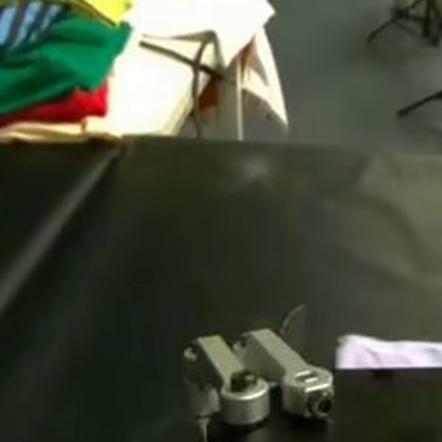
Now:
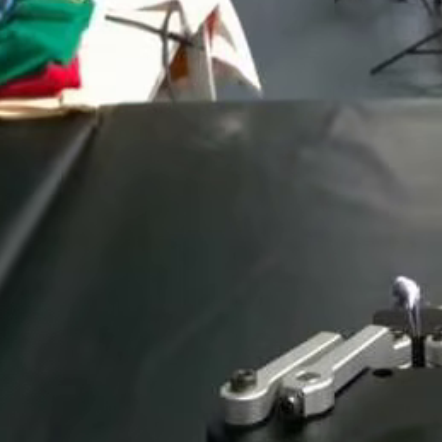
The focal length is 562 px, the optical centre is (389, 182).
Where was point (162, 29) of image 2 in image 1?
[195, 60]
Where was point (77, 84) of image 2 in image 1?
[102, 112]
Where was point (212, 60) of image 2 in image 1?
[242, 92]
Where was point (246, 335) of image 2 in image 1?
hidden
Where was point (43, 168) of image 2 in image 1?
[55, 198]
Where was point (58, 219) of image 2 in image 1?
[63, 257]
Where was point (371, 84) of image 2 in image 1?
[397, 126]
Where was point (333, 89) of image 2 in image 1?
[359, 127]
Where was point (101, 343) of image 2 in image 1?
[89, 408]
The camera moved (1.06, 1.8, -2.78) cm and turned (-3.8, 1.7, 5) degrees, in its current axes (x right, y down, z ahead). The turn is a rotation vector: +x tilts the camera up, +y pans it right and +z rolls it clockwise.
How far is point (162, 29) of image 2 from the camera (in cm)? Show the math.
Same point in image 1: (195, 60)
Lens distortion: small
Corrected for the turn = (195, 60) rotated by (3.8, -1.7, -5) degrees = (161, 38)
Shift in y = 38 - 29 = 9 px, too small to triangulate
Depth ≈ 66.5 cm
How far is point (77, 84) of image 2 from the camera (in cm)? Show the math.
Same point in image 1: (102, 112)
Lens distortion: small
Corrected for the turn = (102, 112) rotated by (3.8, -1.7, -5) degrees = (71, 99)
Shift in y = 99 - 84 = 15 px
Pixels from centre = 99 - 182 = -83 px
Depth = (focal length × move down - pixels from centre × move ahead) / shift = (562 × 1.8 - (-83) × (-2.78)) / 15 = (1011.6 - 230.74) / 15 = 780.86 / 15 = 52.1 cm
